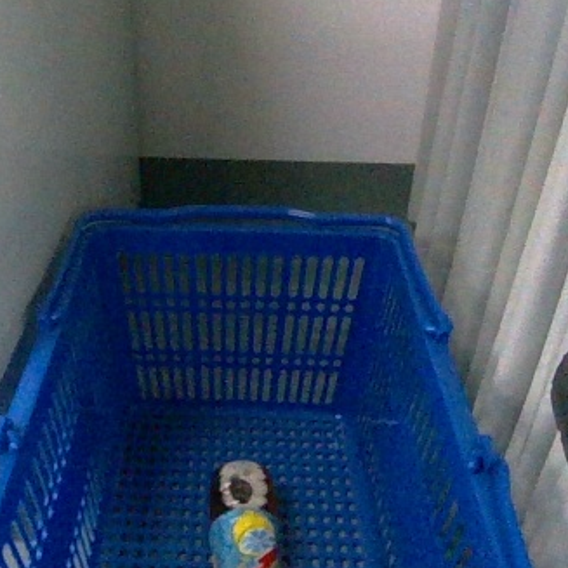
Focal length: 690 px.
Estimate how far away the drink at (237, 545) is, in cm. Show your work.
True size ~ 5.9 cm
Edges: (211, 547), (279, 543)
Size in pixels = sqrt((279 - 211)**2 + (547 - 543)**2) = 68 px
Distance = focal length * true size / size in pixels = 690 * 5.9 / 68 = 59.9 cm
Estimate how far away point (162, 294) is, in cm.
71.2
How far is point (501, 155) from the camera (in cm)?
65.2
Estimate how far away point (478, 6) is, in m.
0.678
